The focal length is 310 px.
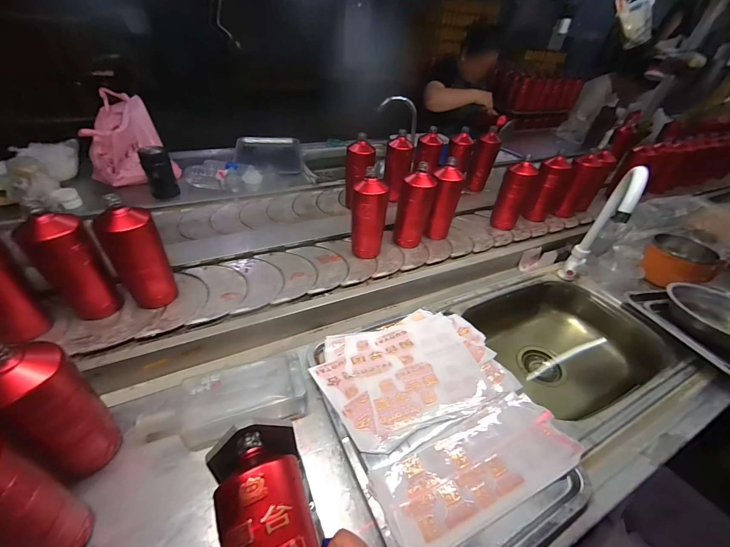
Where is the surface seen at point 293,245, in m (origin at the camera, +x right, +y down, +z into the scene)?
(-0.180, -0.072, 0.782)

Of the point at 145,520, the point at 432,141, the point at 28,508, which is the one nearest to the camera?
the point at 28,508

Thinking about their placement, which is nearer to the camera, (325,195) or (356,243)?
(356,243)

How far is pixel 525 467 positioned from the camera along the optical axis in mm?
434

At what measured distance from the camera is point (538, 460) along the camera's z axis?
1.443 feet

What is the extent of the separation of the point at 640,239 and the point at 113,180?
150.3 centimetres

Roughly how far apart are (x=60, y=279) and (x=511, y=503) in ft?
2.43

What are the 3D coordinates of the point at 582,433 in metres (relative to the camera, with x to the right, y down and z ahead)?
(0.334, 0.246, 0.475)

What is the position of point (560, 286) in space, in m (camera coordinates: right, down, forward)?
(0.511, 0.035, 0.807)

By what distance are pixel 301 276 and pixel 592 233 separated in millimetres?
675

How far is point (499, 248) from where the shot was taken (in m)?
0.84

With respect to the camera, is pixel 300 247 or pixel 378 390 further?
pixel 300 247

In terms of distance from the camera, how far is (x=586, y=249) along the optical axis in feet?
2.43

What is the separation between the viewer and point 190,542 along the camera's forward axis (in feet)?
1.15

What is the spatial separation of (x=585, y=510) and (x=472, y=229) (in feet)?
2.19

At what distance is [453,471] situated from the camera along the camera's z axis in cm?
42.5

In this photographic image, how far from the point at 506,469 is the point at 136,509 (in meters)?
0.48

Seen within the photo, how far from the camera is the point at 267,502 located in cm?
27.6

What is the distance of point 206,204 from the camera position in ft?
2.98

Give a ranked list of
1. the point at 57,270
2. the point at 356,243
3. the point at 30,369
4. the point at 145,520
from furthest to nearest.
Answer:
the point at 356,243, the point at 57,270, the point at 145,520, the point at 30,369

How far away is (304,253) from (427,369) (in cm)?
39.7

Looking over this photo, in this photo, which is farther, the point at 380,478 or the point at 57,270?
the point at 57,270

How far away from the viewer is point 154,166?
91.5cm
